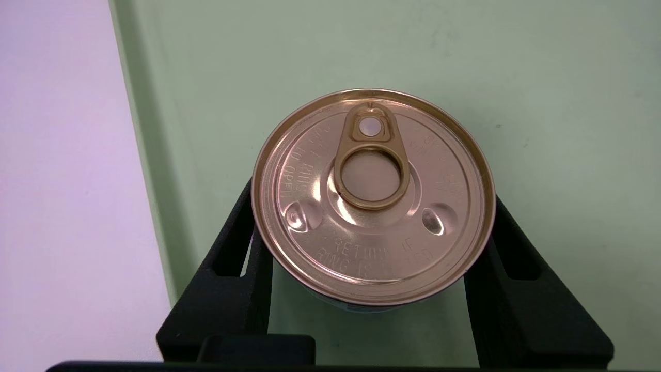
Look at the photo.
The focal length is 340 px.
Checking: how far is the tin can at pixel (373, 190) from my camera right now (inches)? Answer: It's roughly 3.4 in from the lens.
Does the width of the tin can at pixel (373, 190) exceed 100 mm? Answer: No.
